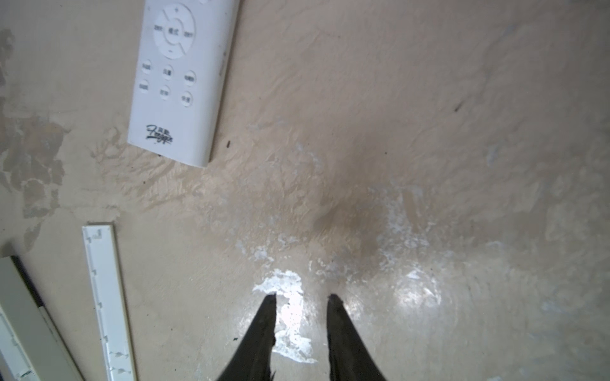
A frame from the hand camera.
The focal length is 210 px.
the on-screen vertical direction for getting the thin white strip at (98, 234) to the white remote control is up
To line up with the gripper, the white remote control should be shifted sideways, as seen in the image, to the right.
Keeping the gripper fixed, to line up with it the thin white strip would have to be pushed in this view to the right.
